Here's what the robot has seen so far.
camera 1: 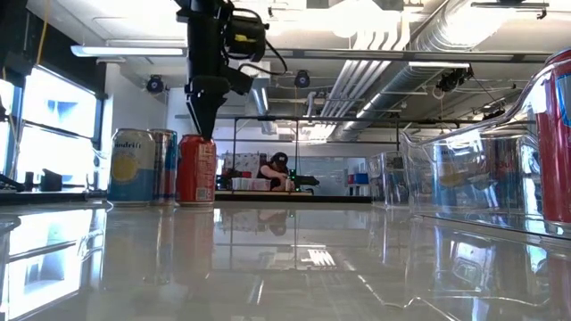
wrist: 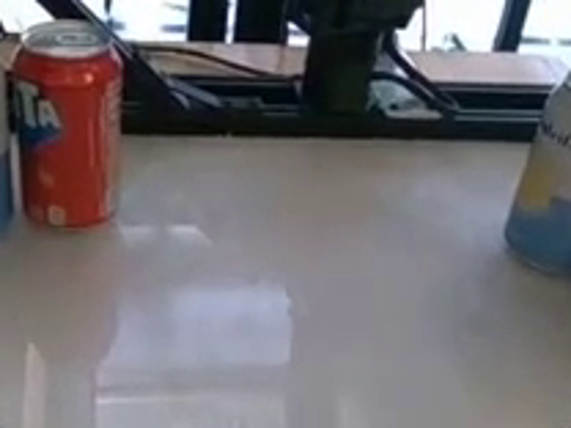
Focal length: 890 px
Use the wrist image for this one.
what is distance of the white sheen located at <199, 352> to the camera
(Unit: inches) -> 19.8
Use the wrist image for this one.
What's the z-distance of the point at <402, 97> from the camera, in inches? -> 30.1
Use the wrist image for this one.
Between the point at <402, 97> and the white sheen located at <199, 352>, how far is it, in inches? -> 13.6
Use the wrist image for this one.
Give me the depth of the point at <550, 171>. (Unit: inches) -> 22.9
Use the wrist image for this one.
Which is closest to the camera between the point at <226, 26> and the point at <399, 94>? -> point at <399, 94>
